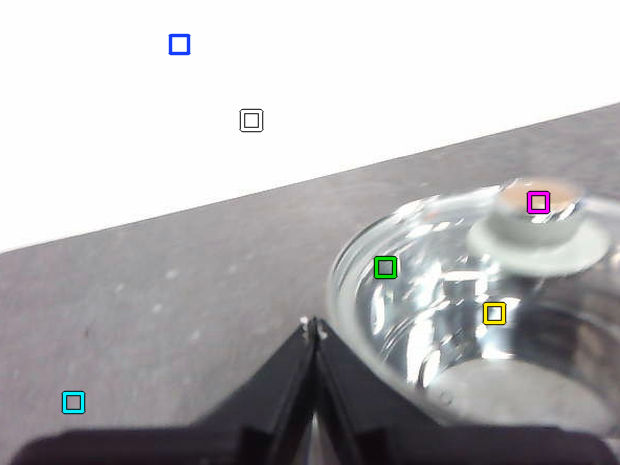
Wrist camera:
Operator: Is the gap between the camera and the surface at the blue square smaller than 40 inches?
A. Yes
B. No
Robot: A.
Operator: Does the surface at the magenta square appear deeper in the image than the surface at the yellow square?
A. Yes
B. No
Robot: B.
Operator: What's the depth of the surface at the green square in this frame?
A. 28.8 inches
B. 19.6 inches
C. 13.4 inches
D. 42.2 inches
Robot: C.
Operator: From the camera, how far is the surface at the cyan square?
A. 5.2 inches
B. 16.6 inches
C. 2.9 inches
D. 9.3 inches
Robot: B.
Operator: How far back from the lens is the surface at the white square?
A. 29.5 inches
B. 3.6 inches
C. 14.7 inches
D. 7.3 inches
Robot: A.
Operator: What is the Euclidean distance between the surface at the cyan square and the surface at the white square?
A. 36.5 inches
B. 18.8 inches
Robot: B.
